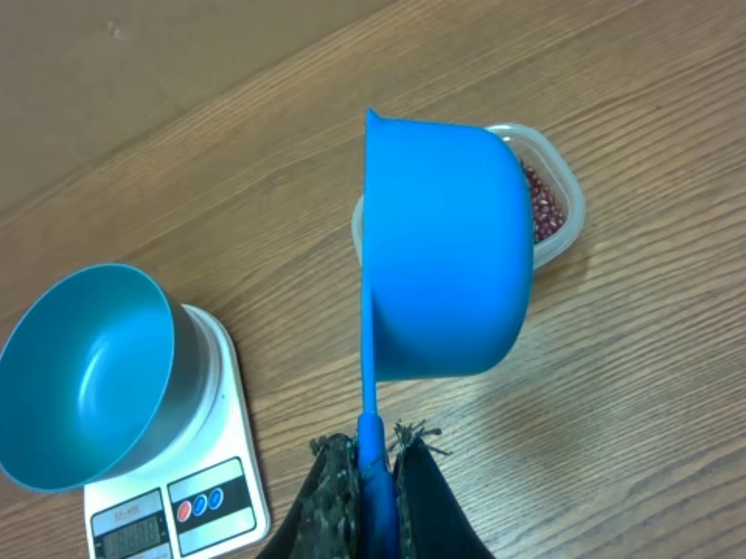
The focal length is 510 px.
- With the gripper opened to 30 centimetres, will the deep round teal-blue bowl fit between the fingers?
= Yes
- Where along the depth axis is the white scale, counting from the camera in cm? Digits only.
= 39.3
